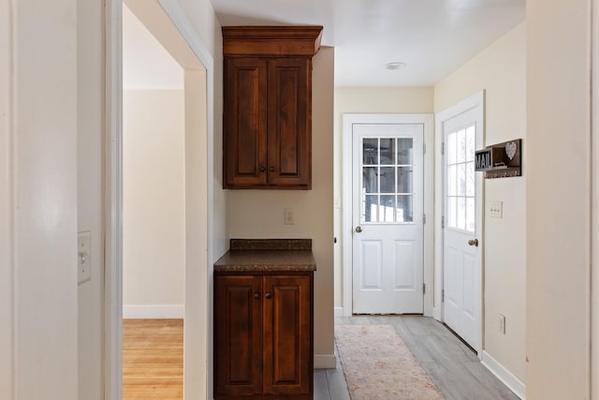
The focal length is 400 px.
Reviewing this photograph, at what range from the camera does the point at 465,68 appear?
3.51 m

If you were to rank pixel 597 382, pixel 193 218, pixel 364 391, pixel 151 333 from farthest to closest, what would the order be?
pixel 151 333, pixel 364 391, pixel 193 218, pixel 597 382

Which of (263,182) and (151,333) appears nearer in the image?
(263,182)

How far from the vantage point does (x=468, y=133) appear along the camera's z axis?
354cm

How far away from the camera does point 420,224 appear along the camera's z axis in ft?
14.0

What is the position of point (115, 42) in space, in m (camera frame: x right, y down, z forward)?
(-0.51, -0.44, 1.11)

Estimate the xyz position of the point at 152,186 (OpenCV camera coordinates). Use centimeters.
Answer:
(-159, -14, 430)

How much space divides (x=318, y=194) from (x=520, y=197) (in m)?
1.39

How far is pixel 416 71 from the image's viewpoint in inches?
146

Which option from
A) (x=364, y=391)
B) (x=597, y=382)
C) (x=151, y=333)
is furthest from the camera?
(x=151, y=333)

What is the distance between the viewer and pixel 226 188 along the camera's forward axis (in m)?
2.79

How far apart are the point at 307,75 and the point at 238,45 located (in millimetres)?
514

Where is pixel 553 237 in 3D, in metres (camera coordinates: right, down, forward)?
(0.39, 0.06, 0.62)

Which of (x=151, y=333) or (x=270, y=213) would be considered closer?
(x=270, y=213)

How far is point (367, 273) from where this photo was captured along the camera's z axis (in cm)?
427

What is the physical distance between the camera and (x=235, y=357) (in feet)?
7.80

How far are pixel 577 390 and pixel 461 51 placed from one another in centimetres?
317

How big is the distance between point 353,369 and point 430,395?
59 cm

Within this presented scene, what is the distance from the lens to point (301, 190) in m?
3.04

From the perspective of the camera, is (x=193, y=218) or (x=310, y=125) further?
(x=310, y=125)

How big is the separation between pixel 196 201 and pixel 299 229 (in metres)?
1.00

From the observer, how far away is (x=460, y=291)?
3662mm

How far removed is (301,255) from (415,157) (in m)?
2.11
